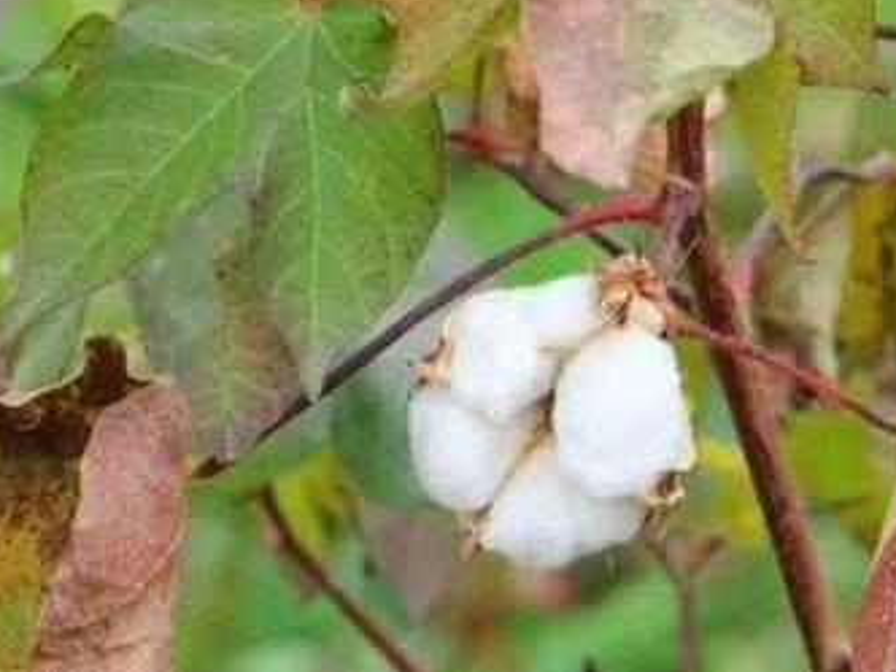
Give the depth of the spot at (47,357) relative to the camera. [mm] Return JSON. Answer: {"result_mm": 1149}
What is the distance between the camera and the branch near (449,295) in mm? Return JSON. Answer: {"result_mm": 1105}
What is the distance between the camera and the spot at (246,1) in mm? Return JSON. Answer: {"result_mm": 1096}
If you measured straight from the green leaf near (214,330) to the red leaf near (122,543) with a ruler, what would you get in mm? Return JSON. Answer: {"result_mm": 60}
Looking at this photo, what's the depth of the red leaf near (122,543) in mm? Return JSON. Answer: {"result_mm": 1060}
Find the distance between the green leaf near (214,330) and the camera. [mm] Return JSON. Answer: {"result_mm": 1100}
